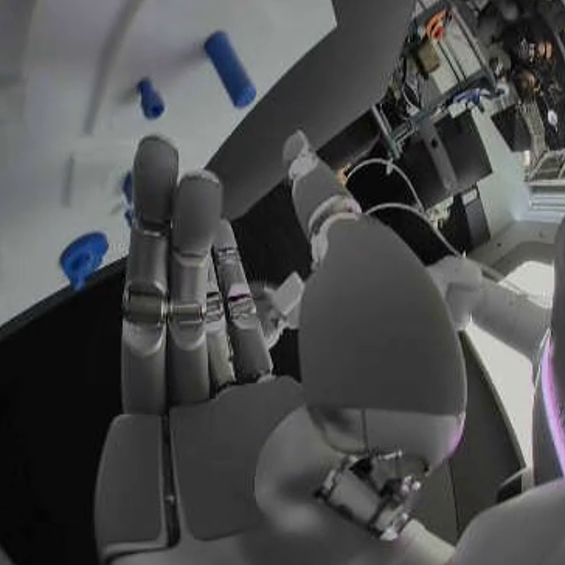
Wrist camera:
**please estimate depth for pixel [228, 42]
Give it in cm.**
Roughly 8.9 cm from the viewpoint.

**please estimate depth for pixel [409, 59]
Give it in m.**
0.734 m or so.

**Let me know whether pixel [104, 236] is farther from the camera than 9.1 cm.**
yep

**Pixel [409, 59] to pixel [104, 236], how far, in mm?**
Straight line: 1383 mm.

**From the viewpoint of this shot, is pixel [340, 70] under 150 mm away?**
nope

